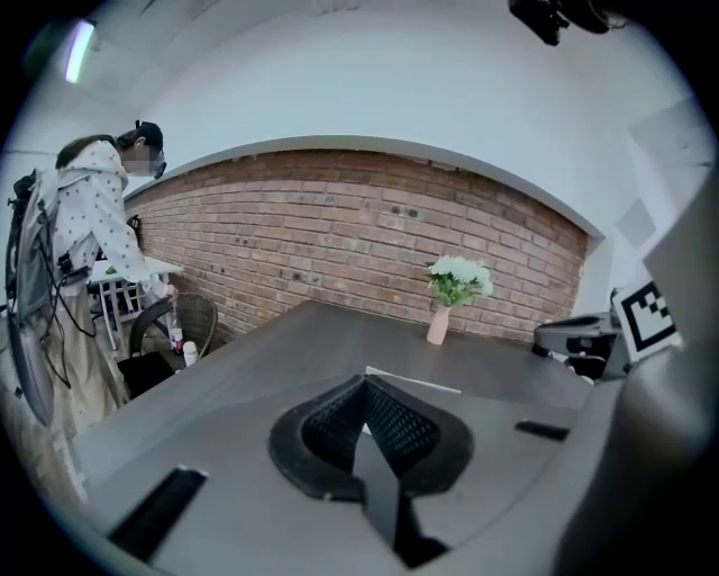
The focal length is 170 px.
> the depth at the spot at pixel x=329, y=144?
Close to 57 centimetres.
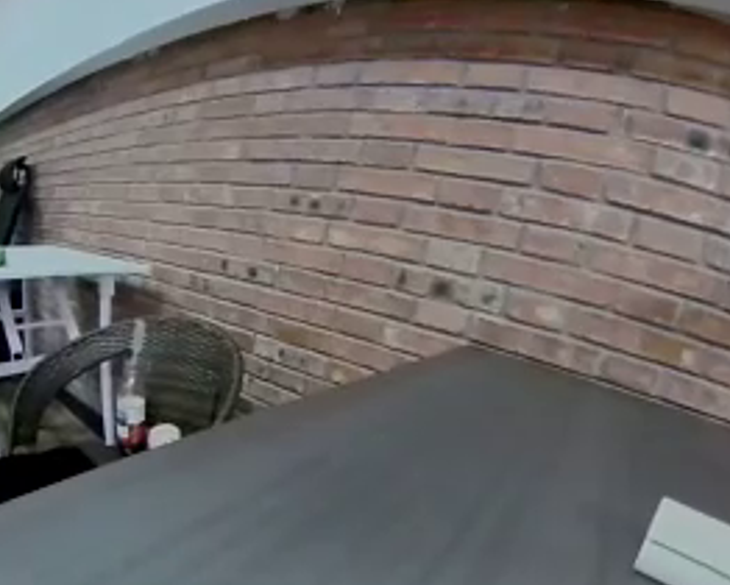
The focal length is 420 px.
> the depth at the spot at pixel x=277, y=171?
Close to 105 centimetres.
